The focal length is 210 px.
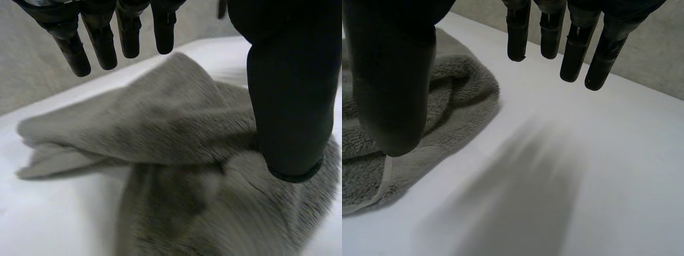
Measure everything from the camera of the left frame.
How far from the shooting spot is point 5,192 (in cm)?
25.4

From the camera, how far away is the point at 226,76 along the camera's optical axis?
1.348 feet

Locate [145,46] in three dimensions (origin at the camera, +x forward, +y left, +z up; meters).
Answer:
(0.821, 0.102, 0.327)

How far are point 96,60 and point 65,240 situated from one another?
653 millimetres

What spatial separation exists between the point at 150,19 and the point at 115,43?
175 millimetres

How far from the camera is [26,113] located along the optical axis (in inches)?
22.26

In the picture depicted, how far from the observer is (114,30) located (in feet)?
2.396

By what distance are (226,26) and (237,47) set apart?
0.544 metres

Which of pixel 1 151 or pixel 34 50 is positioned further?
pixel 34 50

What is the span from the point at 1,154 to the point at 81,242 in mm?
270

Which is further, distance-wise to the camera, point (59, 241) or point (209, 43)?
point (209, 43)

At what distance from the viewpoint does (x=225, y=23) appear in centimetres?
105.0

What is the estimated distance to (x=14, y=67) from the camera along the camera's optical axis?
1.952ft

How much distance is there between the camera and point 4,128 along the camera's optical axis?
48.4 centimetres

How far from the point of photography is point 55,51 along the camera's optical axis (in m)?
0.645

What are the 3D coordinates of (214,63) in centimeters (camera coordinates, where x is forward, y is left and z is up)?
(52.3, -10.7, 16.6)

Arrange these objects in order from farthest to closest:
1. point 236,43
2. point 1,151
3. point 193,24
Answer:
point 193,24 > point 236,43 > point 1,151

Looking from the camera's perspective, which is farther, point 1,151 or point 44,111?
point 44,111

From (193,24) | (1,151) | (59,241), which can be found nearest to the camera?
(59,241)

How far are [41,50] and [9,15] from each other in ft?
0.345

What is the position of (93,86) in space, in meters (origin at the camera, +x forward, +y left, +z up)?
(0.654, 0.243, 0.137)

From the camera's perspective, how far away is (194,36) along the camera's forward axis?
0.953 m

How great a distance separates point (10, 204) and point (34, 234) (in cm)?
6.7
